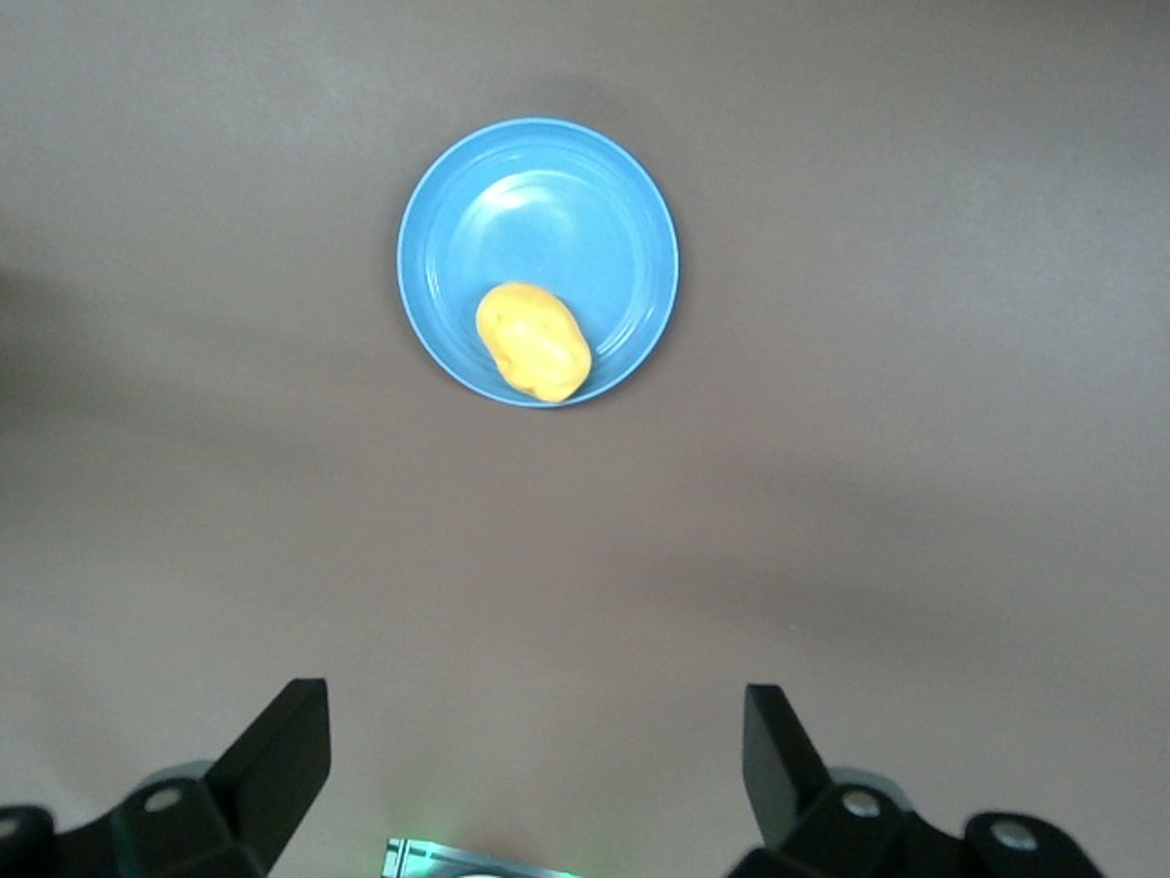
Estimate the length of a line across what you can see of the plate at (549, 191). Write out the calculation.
Actual size ≈ 20.2 cm
Edges: (395, 262), (679, 262)
Apparent size = 679 − 395 = 284 px
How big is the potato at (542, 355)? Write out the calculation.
Actual size ≈ 9.0 cm
Edges: (504, 284), (566, 398)
Apparent size = √((566 − 504)² + (398 − 284)²) = 130 px
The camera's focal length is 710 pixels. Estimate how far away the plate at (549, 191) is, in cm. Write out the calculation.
Depth = focal length × actual size / apparent size = 710 × 20.2 / 284 = 50.5 cm
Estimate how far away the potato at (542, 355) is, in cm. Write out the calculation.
Depth = focal length × actual size / apparent size = 710 × 9.0 / 130 = 49.2 cm
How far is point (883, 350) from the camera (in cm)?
53.0
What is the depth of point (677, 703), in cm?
60.8
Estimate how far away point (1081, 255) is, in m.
0.510
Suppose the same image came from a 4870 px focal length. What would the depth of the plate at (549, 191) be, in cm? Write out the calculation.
Depth = focal length × actual size / apparent size = 4870 × 20.2 / 284 = 346.4 cm
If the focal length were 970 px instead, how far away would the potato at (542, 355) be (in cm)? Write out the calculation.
Depth = focal length × actual size / apparent size = 970 × 9.0 / 130 = 67.2 cm
